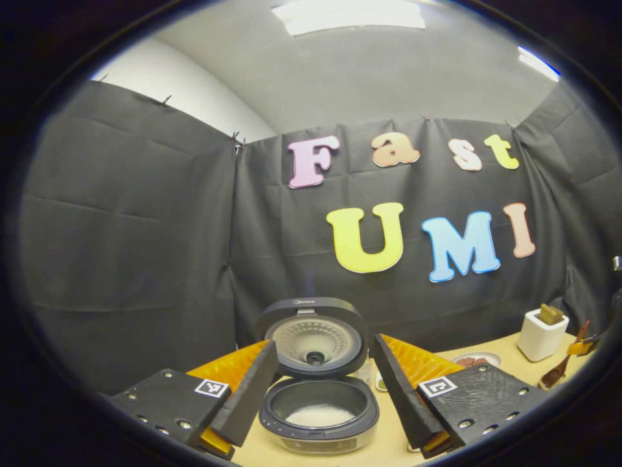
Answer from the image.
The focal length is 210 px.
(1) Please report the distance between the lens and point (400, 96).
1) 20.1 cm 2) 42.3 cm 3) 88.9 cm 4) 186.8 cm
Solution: 4
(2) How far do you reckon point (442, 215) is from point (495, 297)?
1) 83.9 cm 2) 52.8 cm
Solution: 2
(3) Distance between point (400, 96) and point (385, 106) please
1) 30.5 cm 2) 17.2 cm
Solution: 1
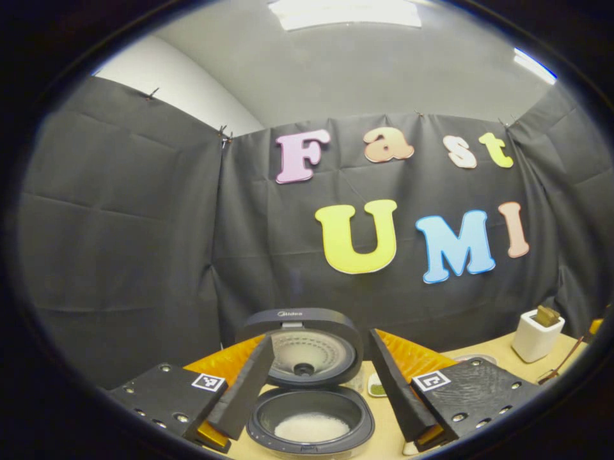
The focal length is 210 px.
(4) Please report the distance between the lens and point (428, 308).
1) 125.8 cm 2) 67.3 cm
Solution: 2
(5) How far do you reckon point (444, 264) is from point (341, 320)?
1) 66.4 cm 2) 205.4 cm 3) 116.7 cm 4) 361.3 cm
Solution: 1
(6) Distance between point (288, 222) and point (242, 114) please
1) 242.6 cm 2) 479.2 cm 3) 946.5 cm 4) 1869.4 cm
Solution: 1
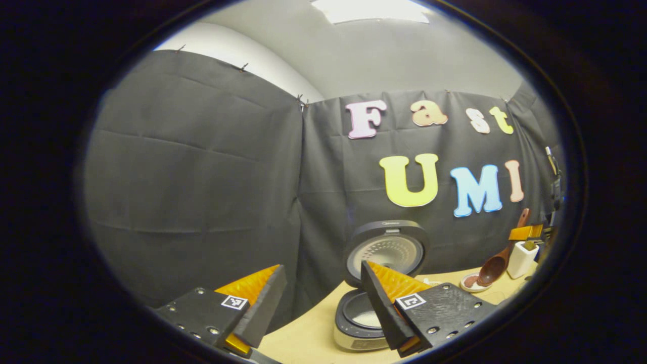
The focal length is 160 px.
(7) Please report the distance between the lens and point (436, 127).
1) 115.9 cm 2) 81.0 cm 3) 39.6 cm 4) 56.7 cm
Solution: 2
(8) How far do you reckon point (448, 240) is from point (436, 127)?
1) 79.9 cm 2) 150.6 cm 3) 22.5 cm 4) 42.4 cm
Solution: 1
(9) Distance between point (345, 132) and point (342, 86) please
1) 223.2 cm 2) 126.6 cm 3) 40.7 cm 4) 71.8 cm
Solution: 1
